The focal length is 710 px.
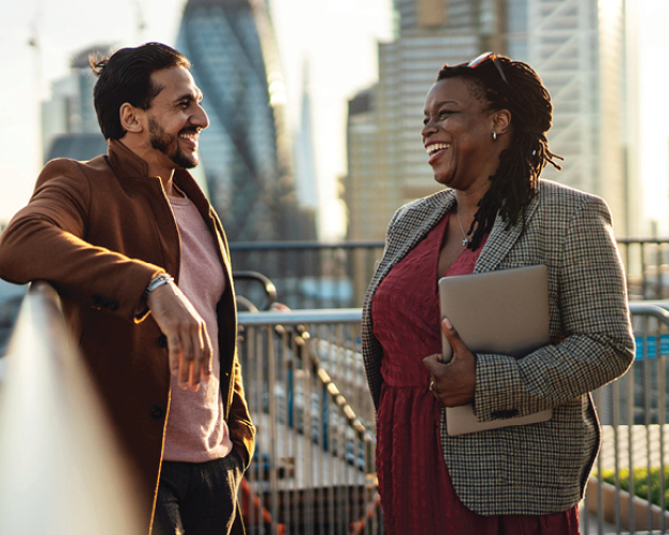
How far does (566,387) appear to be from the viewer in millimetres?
1824

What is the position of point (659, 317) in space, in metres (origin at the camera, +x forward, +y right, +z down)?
(3.66, 1.68, 0.26)

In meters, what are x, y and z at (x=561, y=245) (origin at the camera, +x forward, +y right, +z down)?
(1.88, 0.60, -0.06)

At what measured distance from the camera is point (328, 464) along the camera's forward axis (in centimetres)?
387

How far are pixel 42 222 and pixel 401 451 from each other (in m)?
1.16

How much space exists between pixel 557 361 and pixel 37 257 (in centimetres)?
127

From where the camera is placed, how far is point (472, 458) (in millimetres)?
1910

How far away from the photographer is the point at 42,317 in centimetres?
121

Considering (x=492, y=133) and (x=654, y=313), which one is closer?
(x=492, y=133)

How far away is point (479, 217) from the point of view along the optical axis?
207cm

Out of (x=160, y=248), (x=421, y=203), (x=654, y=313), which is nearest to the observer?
(x=160, y=248)

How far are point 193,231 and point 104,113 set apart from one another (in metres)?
0.41

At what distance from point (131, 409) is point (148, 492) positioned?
0.21m

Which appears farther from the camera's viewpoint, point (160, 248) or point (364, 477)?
point (364, 477)

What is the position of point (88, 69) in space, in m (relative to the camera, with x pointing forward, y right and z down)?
(2.18, -0.77, -0.62)

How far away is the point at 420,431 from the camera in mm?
1989

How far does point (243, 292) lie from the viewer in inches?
2568

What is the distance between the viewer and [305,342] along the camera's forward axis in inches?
149

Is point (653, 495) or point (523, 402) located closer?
point (523, 402)

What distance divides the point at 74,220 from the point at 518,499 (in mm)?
1332

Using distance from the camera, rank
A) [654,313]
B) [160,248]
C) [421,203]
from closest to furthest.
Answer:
[160,248] < [421,203] < [654,313]

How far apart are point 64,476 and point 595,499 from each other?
13.0 ft

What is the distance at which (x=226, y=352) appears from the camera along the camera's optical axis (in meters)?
2.02
